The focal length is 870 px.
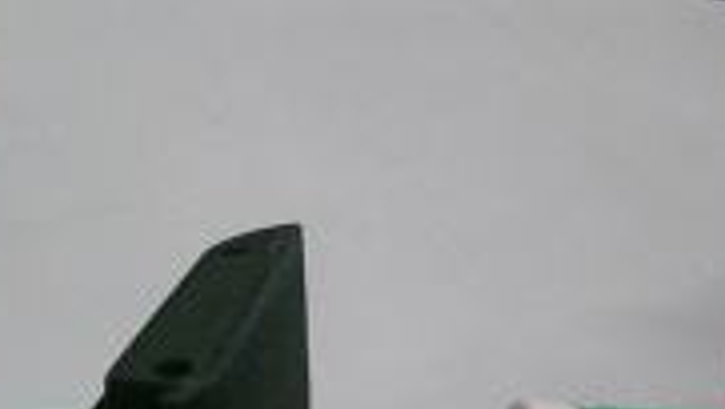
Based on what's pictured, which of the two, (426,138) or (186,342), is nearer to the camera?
(186,342)

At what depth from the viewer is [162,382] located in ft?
0.25

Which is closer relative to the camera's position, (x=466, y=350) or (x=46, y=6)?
(x=466, y=350)

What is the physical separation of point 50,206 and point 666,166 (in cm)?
25.7

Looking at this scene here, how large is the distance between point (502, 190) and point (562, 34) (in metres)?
0.17

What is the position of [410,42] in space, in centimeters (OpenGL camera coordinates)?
(2.4, 7.4, -41.2)

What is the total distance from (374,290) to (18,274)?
0.321 feet

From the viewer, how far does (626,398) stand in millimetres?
255

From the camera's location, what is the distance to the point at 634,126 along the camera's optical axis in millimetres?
408

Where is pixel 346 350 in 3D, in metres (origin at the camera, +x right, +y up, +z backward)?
(-0.004, -0.041, -0.244)

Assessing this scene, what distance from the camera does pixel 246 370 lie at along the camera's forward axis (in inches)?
3.20

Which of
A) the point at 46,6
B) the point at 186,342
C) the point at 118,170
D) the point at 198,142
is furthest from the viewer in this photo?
the point at 46,6

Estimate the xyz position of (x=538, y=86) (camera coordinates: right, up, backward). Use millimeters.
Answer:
(85, 56, -413)

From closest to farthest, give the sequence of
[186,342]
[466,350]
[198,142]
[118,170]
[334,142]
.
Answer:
[186,342], [466,350], [118,170], [198,142], [334,142]

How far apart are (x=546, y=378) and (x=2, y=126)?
185mm

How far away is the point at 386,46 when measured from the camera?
1.320 ft

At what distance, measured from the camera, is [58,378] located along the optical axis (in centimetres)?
21.5

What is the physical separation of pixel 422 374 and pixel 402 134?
0.13 metres

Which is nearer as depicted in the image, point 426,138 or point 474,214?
point 474,214

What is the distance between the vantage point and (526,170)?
348 millimetres

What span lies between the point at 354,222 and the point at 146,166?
0.223 feet

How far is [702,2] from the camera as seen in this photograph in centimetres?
59.8

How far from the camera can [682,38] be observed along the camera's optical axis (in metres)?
0.53
